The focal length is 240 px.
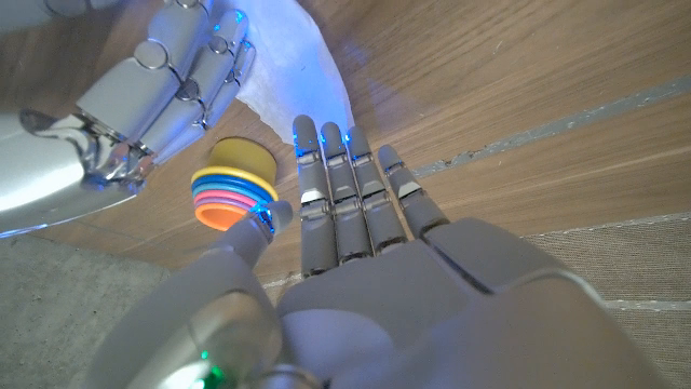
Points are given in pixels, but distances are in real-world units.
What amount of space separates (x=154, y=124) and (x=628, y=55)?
0.296 metres

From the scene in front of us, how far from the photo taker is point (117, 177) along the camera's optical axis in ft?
0.429

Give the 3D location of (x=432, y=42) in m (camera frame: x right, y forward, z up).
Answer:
(0.061, 0.160, 0.096)

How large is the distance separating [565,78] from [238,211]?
279 millimetres

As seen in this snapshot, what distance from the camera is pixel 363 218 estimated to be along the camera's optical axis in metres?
0.108

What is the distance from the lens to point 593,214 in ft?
1.094

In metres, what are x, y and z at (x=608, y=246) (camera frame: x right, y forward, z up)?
(0.393, 0.354, -0.063)

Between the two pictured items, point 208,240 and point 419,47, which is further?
point 208,240

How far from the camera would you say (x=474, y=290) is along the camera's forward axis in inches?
2.28

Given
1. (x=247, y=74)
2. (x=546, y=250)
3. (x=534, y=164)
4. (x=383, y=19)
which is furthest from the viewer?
(x=546, y=250)

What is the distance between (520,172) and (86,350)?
1.014m

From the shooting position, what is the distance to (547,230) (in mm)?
386

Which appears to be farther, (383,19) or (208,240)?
(208,240)

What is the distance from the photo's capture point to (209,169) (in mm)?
222

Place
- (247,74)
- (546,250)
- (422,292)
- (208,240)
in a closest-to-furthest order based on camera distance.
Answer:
(422,292)
(247,74)
(546,250)
(208,240)

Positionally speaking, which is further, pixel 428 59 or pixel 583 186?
pixel 583 186

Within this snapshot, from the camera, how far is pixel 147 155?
138 mm

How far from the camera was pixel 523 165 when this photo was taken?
25.8 cm

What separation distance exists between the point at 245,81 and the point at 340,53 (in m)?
0.077

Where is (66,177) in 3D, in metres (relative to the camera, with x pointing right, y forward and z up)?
(-0.121, 0.107, 0.009)

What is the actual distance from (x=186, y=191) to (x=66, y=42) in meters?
0.201

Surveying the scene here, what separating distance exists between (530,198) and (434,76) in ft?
0.763

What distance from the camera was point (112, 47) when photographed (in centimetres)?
18.0
